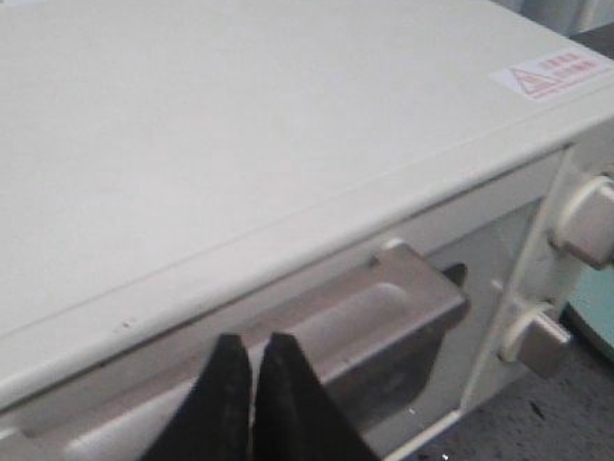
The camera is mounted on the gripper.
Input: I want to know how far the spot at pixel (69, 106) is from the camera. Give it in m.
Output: approximately 0.209 m
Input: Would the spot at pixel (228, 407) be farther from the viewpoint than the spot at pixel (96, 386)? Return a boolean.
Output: false
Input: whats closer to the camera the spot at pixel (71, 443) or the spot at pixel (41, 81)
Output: the spot at pixel (71, 443)
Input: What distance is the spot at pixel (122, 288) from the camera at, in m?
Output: approximately 0.158 m
